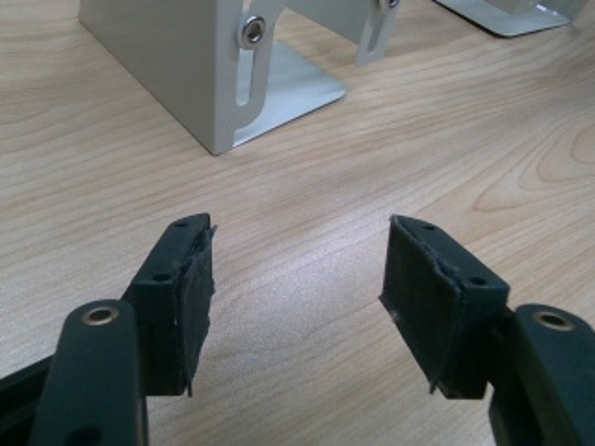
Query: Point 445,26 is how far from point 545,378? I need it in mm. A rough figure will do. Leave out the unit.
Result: 290
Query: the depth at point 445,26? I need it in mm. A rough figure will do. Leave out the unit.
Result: 291
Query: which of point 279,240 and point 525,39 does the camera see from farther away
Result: point 525,39
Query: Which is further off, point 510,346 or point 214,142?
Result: point 214,142
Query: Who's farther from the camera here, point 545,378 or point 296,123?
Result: point 296,123
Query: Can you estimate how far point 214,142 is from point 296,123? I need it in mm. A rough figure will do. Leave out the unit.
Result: 46
